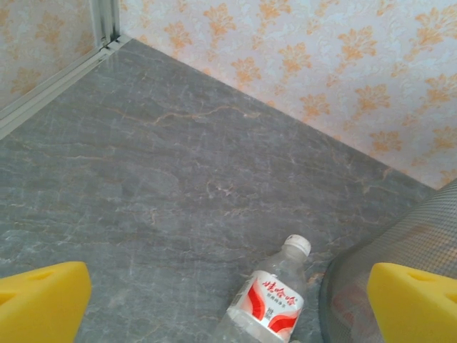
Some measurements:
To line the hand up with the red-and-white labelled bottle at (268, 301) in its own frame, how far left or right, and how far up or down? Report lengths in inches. 1.6 right, 6.6 down
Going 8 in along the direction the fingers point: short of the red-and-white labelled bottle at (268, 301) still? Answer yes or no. no
